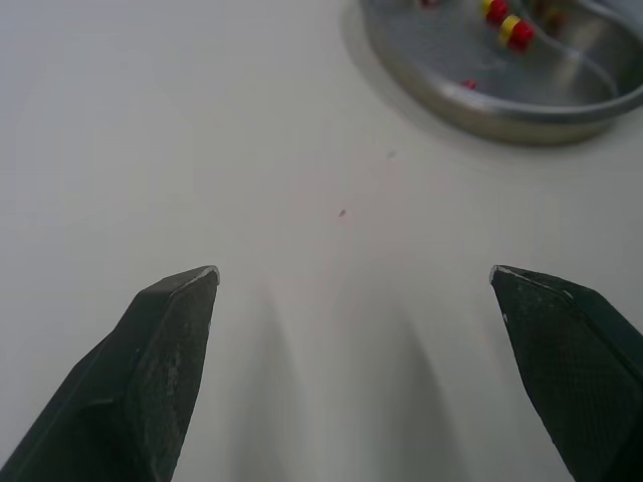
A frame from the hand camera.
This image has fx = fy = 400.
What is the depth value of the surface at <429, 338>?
Somewhere near 134 millimetres.
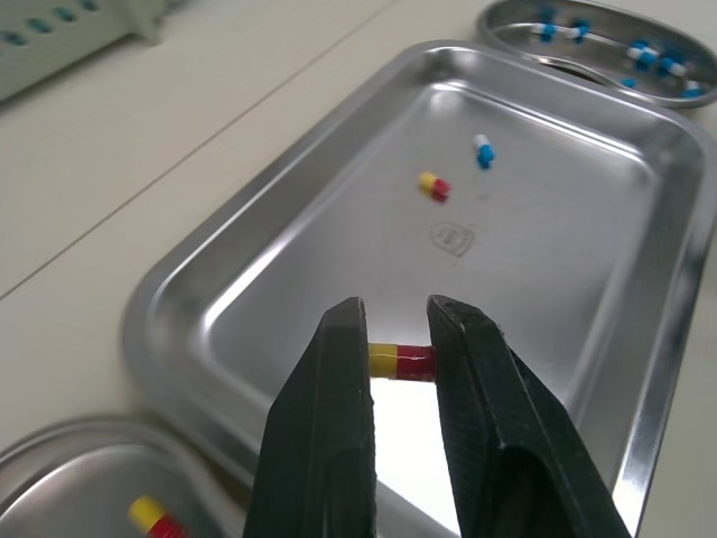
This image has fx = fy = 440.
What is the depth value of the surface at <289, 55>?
Somewhere near 348 millimetres.
